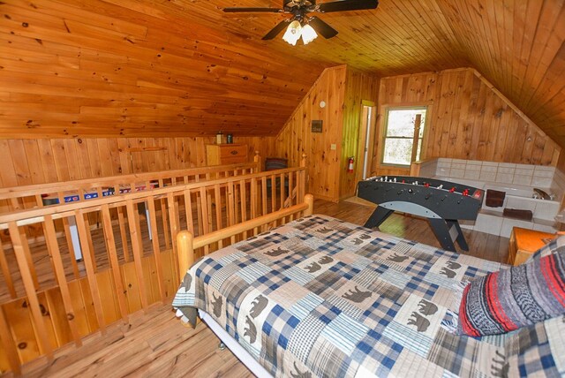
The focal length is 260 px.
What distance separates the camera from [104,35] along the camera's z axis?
247cm

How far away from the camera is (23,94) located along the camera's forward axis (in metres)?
2.62

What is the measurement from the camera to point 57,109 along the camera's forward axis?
9.71 feet

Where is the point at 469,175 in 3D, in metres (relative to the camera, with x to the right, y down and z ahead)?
(3.46, -0.25, 4.76)

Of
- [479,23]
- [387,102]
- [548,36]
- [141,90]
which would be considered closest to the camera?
[548,36]

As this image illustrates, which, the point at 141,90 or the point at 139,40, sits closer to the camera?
the point at 139,40

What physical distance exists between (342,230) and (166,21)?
2720 millimetres

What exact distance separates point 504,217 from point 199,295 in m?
4.08

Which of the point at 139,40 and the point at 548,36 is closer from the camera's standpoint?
the point at 548,36

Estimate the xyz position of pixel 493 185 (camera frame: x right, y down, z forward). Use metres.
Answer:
(3.51, -0.05, 4.28)

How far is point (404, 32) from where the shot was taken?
305 cm

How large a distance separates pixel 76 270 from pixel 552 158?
21.5 ft

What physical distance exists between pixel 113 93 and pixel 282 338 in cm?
340

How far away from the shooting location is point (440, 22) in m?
2.68

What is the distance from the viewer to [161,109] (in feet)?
12.3

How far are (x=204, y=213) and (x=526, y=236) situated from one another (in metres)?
3.03

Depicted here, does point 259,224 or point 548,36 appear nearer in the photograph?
point 548,36

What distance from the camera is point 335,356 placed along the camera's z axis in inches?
39.6

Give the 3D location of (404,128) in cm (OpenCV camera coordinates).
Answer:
(264, -131, 554)

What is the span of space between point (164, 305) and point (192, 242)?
0.86m

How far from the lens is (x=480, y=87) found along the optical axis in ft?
14.9

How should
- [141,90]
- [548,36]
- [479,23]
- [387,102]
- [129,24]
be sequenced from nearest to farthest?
[548,36] → [479,23] → [129,24] → [141,90] → [387,102]

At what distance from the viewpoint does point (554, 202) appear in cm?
331
